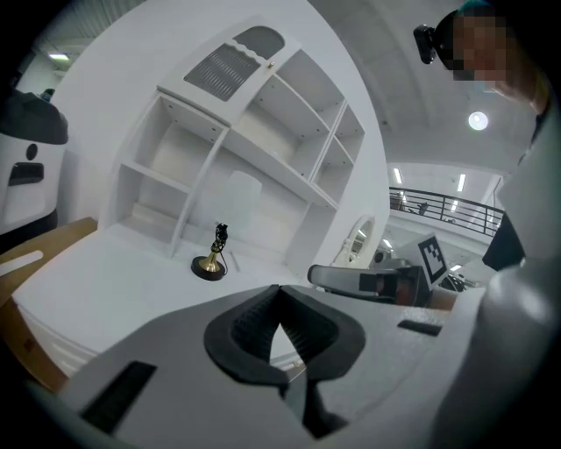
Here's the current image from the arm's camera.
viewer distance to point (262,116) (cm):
60.7
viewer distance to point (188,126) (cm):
41.0
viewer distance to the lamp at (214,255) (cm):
44.1
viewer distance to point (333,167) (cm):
85.3
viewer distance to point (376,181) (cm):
144.1
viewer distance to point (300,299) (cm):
8.3
